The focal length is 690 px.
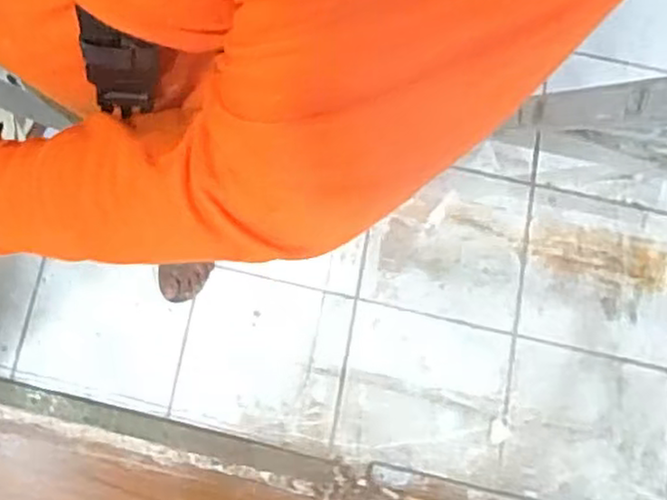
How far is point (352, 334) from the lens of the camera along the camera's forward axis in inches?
53.42

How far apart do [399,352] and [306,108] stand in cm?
115.8

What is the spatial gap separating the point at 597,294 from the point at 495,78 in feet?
4.32

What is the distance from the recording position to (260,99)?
258 mm

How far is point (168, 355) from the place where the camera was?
1.28m

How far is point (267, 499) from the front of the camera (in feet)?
4.14

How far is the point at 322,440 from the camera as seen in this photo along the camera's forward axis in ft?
4.29

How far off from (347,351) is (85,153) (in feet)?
3.40

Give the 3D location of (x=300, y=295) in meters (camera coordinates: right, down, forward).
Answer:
(-0.076, 0.084, 1.334)

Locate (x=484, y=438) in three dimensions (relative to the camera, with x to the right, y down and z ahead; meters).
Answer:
(0.248, 0.336, 1.389)

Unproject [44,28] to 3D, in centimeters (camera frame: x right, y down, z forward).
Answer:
(-14.3, -11.0, 31.5)

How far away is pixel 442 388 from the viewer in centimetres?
138.1

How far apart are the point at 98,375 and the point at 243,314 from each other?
0.957 ft

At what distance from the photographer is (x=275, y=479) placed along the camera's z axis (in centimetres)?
127.1

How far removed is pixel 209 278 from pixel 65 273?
11.01 inches

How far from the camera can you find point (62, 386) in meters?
1.20

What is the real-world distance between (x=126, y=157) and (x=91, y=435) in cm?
99.5

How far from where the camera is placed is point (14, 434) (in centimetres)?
117.5
